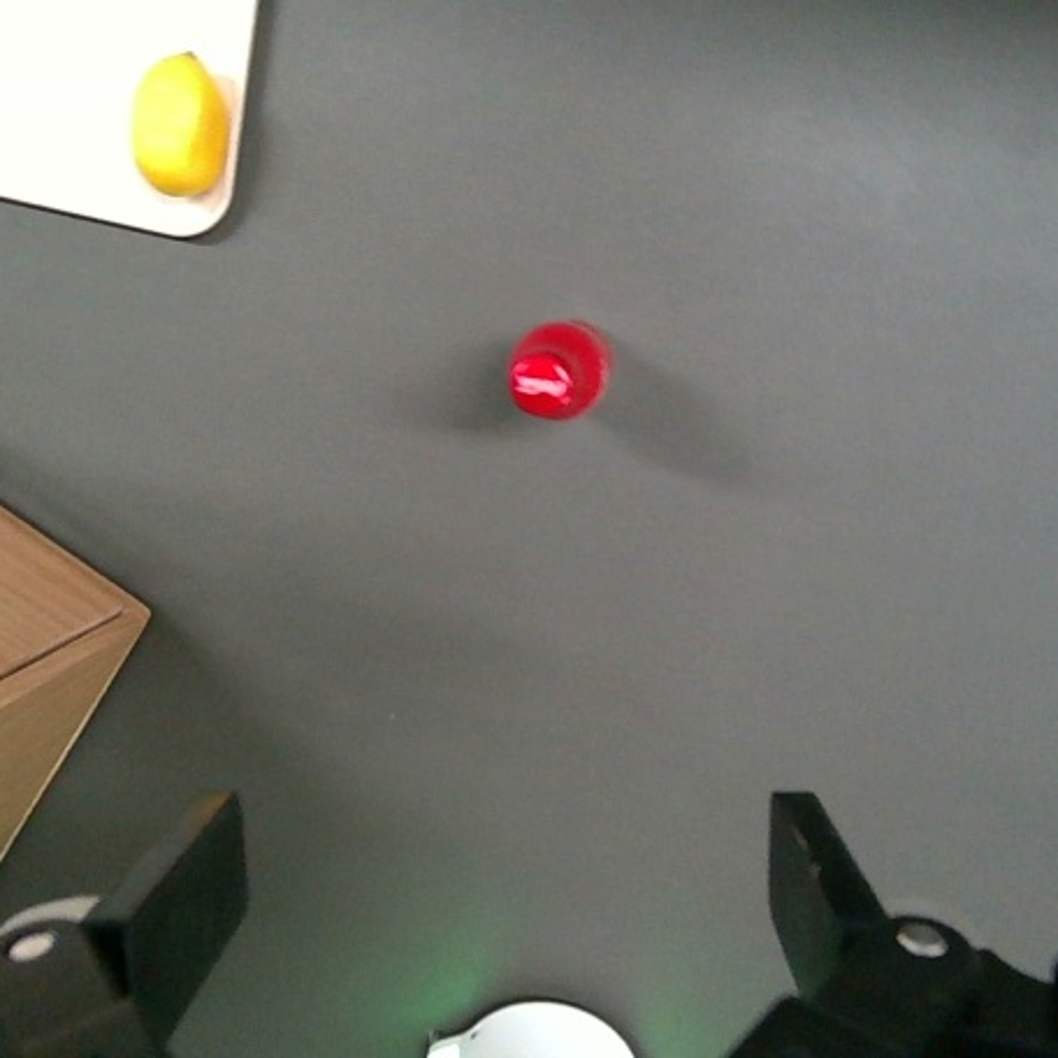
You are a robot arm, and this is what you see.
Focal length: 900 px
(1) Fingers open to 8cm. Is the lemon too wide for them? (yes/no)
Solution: No
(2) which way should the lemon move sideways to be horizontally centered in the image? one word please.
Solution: Right
